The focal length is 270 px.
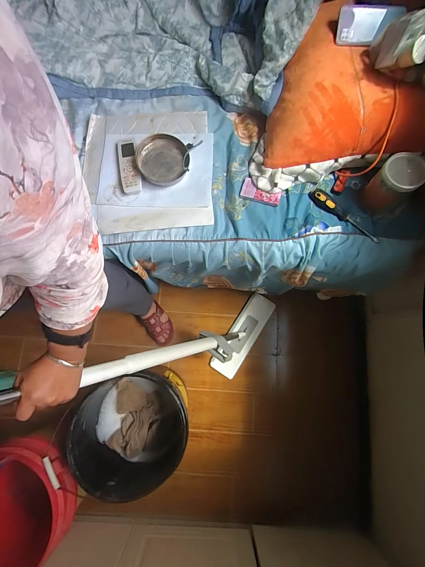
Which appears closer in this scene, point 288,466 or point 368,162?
point 368,162

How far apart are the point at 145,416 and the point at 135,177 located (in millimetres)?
765

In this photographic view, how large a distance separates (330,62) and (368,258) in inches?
18.95

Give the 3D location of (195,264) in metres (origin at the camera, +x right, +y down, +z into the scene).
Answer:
(-0.048, -0.055, 0.737)

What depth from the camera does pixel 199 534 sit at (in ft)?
3.105

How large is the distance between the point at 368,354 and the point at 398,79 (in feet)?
2.874

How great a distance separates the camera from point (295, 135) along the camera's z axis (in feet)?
2.048

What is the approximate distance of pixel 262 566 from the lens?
828 millimetres

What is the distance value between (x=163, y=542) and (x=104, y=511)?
268 mm

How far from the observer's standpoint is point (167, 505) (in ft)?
3.387

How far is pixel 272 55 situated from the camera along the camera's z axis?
2.149ft

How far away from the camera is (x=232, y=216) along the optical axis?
68.2 centimetres

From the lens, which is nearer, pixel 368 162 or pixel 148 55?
pixel 368 162

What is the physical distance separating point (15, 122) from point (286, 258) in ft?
2.002

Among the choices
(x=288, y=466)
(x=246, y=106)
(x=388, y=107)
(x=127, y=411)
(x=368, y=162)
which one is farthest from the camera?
(x=288, y=466)

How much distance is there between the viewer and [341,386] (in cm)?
104.0

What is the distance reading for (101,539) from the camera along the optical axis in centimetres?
95.4

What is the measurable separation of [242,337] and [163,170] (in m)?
0.710

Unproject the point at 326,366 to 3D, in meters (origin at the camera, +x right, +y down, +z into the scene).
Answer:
(0.453, 0.327, 1.061)

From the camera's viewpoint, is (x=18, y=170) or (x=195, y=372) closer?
(x=18, y=170)

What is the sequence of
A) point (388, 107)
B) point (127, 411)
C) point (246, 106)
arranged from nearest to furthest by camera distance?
point (388, 107) → point (246, 106) → point (127, 411)

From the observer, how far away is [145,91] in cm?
75.5

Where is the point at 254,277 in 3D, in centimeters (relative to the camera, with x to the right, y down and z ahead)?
(11.6, -1.7, 73.5)
